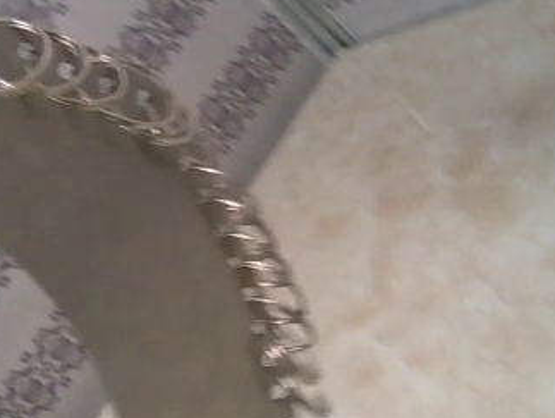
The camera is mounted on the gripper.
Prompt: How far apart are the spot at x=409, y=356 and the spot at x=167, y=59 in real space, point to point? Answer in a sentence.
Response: A string stretched from the spot at x=409, y=356 to the spot at x=167, y=59 would measure 54.0 cm.

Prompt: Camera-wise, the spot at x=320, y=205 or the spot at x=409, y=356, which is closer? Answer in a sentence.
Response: Between the spot at x=320, y=205 and the spot at x=409, y=356, the one closer to the camera is the spot at x=409, y=356.

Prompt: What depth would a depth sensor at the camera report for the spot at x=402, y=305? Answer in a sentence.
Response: The distance between the lens and the spot at x=402, y=305 is 50.3 cm.

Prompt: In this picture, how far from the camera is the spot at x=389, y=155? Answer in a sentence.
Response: Along the camera's viewing axis, the spot at x=389, y=155 is 65.7 cm out.

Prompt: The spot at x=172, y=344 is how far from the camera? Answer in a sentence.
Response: Relative to the camera, the spot at x=172, y=344 sits at a depth of 14.2 cm.

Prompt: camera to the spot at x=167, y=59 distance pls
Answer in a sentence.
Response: The z-distance from the camera to the spot at x=167, y=59 is 85.8 cm.

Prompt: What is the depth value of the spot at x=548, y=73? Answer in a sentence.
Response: The camera is separated from the spot at x=548, y=73 by 55.6 cm.

